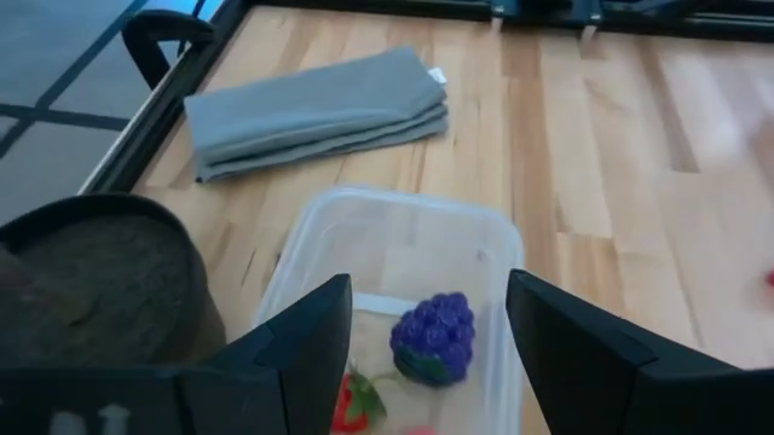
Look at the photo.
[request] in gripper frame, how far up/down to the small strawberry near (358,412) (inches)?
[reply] Shift 4.4 inches down.
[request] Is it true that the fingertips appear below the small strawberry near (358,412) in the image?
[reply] No.
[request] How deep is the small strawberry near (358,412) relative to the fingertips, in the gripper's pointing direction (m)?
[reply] Close to 0.065 meters.
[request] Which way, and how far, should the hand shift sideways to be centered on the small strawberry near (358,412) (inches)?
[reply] Roughly 1.1 inches to the left.
